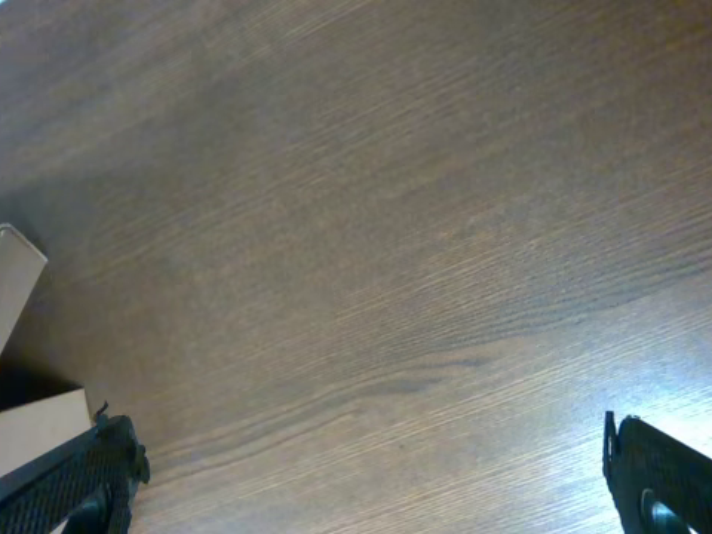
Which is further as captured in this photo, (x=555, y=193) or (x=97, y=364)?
(x=97, y=364)

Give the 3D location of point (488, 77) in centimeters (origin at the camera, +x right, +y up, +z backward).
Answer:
(9.5, 13.6, -34.0)

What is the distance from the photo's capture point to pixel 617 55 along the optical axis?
0.324m

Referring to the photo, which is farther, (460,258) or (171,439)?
(171,439)

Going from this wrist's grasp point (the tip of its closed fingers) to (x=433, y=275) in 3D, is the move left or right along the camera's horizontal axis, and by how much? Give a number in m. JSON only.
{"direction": "right", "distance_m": 0.052}

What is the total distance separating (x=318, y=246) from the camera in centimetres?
35.9

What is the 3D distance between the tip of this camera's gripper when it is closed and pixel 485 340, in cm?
25.7

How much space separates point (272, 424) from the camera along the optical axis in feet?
1.188

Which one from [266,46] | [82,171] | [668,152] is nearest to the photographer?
[668,152]

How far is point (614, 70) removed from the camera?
32.5cm

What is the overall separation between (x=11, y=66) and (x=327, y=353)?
0.357 m

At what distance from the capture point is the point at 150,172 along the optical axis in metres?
0.385

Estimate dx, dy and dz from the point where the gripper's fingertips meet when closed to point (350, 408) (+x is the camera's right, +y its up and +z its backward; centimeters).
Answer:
(-0.7, -6.9, -25.7)

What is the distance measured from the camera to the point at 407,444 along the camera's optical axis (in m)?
0.344

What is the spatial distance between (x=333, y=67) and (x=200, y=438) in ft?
0.978

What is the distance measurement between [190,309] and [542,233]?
267mm

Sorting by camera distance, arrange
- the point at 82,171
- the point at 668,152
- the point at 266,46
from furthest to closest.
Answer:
1. the point at 82,171
2. the point at 266,46
3. the point at 668,152

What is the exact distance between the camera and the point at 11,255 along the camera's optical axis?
355 mm

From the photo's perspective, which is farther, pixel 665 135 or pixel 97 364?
pixel 97 364

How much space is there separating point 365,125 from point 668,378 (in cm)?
27.5

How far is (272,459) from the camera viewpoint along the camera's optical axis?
361mm

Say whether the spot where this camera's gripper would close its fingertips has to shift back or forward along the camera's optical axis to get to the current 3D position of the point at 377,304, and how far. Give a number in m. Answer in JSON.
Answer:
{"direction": "forward", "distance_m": 0.255}

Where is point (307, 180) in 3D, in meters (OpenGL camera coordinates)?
(-0.036, 0.065, -0.362)

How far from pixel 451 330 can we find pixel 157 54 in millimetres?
314

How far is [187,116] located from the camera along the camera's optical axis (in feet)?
1.249

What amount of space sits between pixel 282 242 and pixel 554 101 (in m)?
0.220

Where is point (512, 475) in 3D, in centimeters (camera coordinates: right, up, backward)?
(10.9, -14.5, -33.0)
